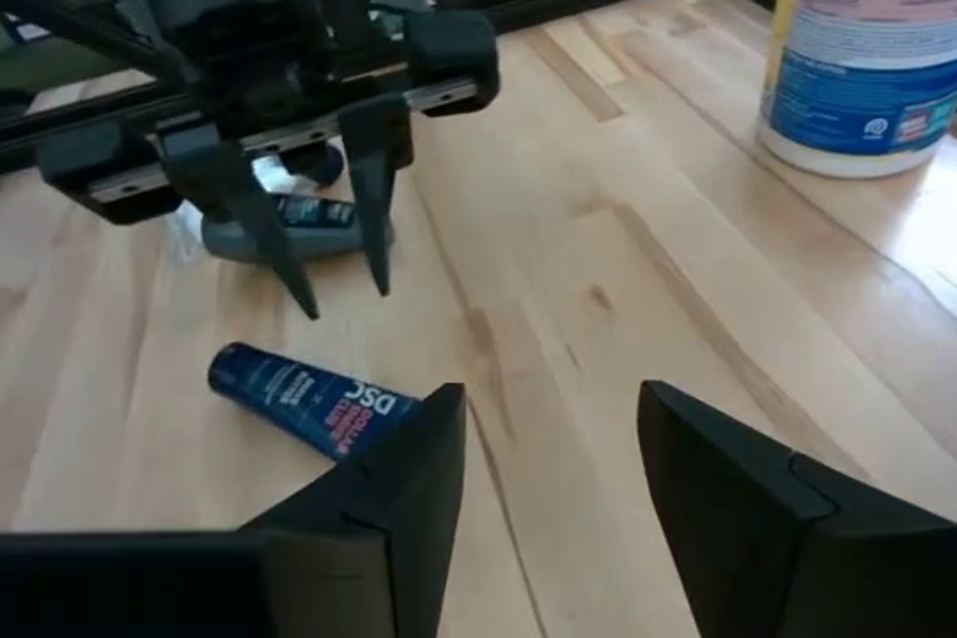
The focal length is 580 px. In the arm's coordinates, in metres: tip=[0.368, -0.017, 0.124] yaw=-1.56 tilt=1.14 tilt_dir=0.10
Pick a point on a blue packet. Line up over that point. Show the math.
Blue packet: pixel (328, 408)
Spot straight below the gripper: (613, 629)
Error right in the picture: about -0.118 m
Error up in the picture: about 0.094 m
Picture right, in the arm's axes = (cos(yaw), sin(yaw)) = (cos(-1.56), sin(-1.56)) = (0.011, -1.000)
Picture up, in the arm's axes = (-sin(yaw), cos(yaw)) = (1.000, 0.011)
Move = error right * picture right + error up * picture up = -0.118 * (0.011, -1.000) + 0.094 * (1.000, 0.011) = (0.093, 0.119) m
Target = tip + move = (0.368, -0.017) + (0.093, 0.119) = (0.461, 0.102) m
Distance to move = sqrt(0.093^2 + 0.119^2) = 0.151 m
Lined up before moving (within 0.02 m)? 0.151 >= 0.02, so no
